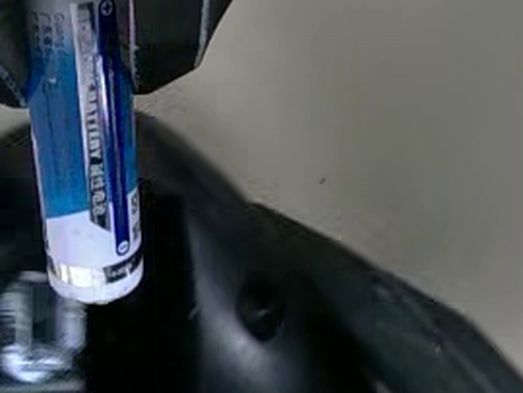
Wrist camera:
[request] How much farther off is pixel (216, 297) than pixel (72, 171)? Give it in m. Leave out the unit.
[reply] 0.023
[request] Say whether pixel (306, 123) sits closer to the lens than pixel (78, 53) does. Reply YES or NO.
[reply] NO
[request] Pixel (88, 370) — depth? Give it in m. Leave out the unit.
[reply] 0.115
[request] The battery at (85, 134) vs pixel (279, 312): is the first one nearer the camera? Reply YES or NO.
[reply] YES
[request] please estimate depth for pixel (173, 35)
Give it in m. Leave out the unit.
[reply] 0.080
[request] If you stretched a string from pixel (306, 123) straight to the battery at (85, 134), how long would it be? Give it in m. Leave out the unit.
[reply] 0.062
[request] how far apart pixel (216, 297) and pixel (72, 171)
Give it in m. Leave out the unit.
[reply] 0.034
